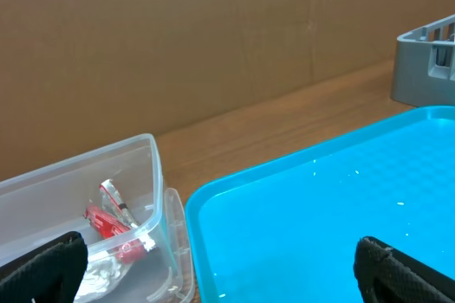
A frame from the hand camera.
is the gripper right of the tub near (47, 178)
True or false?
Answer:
true
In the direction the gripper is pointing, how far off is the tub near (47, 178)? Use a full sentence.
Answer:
The forward distance from the fingertips along the gripper's pointing direction to the tub near (47, 178) is 231 millimeters.
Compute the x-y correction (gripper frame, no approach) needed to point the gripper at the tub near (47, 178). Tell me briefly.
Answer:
Go 222 millimeters to the left and 119 millimeters down.
